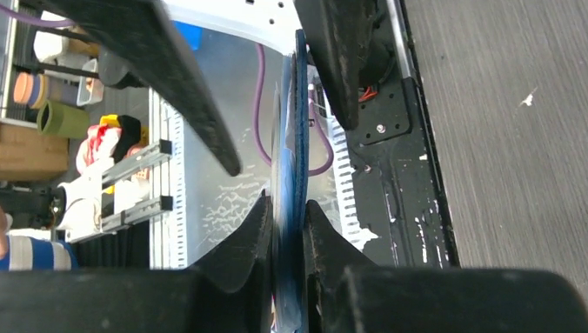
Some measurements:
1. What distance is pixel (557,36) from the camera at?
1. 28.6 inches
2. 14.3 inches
2.
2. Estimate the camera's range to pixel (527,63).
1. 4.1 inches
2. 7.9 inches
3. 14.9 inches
3.
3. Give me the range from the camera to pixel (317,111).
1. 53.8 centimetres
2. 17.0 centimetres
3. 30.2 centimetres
1.
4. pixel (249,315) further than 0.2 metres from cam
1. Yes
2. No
2.
